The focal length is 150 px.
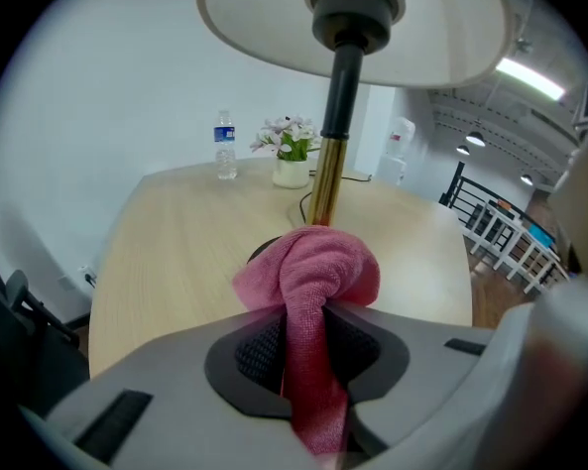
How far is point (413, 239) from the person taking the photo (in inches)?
10.22

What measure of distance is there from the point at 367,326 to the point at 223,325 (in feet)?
0.24

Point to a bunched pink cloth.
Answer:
(309, 276)

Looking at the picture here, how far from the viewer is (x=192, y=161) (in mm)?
616

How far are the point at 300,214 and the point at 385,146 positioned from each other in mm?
1831

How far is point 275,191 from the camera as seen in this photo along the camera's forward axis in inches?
15.12

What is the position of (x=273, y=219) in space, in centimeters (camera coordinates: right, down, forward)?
(-3.8, -2.8, 27.2)

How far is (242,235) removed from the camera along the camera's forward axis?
226mm

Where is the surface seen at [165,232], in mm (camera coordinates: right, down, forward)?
(-219, -2, 211)

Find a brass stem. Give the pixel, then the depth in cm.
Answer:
(329, 147), 8.0 cm

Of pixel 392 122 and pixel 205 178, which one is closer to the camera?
pixel 205 178

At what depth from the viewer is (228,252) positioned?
195mm

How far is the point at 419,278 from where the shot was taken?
179mm

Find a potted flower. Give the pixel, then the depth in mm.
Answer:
[292,161], 381 mm

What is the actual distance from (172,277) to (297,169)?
1.234 feet

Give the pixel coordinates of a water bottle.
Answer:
[225,147]

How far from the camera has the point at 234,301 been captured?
0.463 ft

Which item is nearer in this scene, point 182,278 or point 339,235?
point 339,235

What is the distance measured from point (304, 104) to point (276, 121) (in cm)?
76.9

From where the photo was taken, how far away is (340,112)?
6.6cm

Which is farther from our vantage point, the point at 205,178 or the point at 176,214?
the point at 205,178
